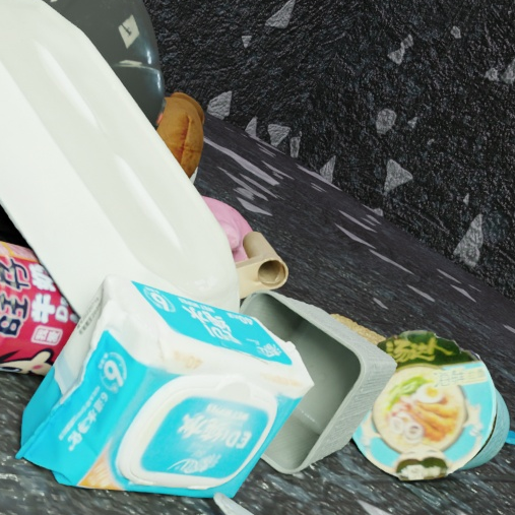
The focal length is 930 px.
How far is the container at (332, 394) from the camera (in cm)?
62.6
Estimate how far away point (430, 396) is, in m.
0.667
